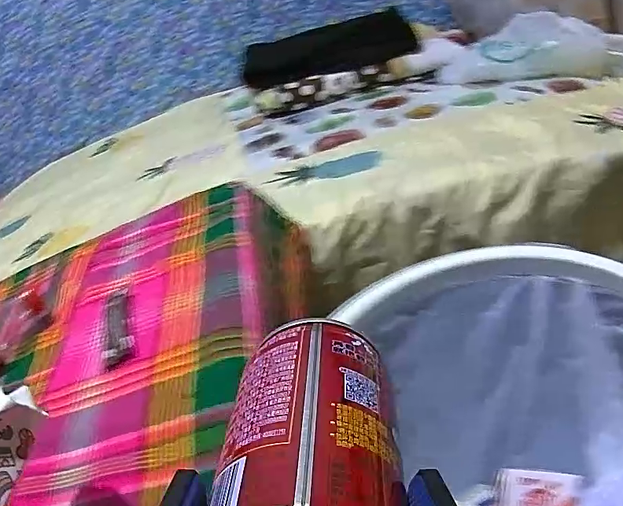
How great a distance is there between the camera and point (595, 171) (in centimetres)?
56.3

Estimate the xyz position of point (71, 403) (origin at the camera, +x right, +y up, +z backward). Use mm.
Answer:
(-163, -95, -288)

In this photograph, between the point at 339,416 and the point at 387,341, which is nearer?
the point at 339,416

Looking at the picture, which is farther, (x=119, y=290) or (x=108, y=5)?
(x=108, y=5)

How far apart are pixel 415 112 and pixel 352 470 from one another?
835 millimetres

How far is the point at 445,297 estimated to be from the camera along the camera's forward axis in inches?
11.70

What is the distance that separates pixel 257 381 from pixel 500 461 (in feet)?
0.82

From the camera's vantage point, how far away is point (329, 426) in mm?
111

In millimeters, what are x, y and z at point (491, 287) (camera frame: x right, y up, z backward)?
(113, -18, -293)

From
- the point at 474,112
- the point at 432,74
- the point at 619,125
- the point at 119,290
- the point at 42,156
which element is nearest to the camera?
the point at 119,290

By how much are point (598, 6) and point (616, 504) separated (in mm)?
1258

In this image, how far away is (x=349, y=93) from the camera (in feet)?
3.55

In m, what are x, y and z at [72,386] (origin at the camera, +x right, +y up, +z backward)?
(-0.169, -0.088, -0.304)

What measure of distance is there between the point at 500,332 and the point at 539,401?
0.06 metres

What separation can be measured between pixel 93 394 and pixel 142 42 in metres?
1.30

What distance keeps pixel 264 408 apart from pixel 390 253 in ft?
1.62

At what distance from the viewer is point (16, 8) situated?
1.16 meters

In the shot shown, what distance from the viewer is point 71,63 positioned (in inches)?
50.68

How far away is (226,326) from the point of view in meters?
0.31

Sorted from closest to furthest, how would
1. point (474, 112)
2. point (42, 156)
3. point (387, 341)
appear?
1. point (387, 341)
2. point (474, 112)
3. point (42, 156)

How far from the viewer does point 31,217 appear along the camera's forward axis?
1073 millimetres

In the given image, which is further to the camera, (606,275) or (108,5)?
(108,5)

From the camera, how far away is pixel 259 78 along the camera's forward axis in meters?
1.10
